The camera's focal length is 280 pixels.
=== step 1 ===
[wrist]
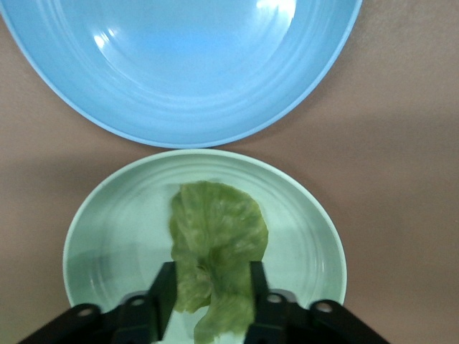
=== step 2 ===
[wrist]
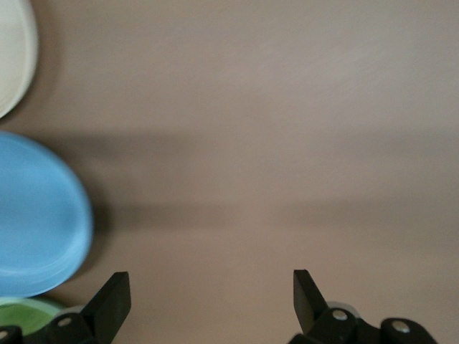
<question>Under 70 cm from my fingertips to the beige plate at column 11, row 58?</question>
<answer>yes</answer>
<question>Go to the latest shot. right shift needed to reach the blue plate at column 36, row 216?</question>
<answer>no</answer>
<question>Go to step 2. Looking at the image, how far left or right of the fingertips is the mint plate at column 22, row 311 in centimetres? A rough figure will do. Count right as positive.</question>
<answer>-25</answer>
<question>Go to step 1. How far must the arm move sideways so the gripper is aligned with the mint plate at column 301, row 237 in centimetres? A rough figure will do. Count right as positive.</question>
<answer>6</answer>
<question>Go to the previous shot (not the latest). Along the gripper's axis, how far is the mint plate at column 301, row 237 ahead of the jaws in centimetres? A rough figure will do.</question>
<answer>4</answer>
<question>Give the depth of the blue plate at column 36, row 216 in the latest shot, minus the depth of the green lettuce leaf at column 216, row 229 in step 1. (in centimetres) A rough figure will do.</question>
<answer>14</answer>
